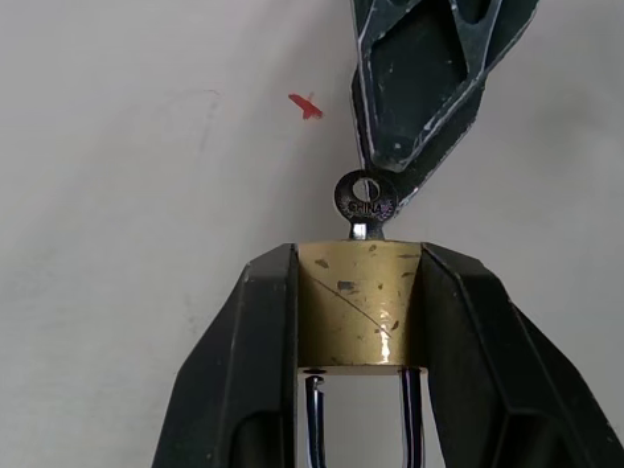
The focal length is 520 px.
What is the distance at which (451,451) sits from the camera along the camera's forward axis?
0.253 ft

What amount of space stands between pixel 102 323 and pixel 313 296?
10.3cm

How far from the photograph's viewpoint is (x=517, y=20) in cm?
8.0

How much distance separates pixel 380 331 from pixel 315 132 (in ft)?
0.378

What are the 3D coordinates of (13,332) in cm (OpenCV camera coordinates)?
(-9.6, 3.2, 16.5)

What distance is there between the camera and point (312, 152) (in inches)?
7.38

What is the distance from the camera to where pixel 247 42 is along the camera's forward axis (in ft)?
0.685

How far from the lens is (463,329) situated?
7.2 cm

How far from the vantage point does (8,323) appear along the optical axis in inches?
6.56

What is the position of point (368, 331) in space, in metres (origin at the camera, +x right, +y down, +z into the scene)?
(0.010, 0.016, 0.089)

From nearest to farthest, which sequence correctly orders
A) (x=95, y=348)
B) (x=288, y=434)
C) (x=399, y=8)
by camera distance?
(x=288, y=434), (x=399, y=8), (x=95, y=348)

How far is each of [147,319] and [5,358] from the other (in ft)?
0.149

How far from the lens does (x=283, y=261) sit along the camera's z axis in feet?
0.299

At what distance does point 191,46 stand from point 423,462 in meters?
0.182

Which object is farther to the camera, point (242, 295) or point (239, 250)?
point (239, 250)

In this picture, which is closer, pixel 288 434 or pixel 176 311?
pixel 288 434

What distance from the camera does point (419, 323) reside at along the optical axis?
0.297 feet
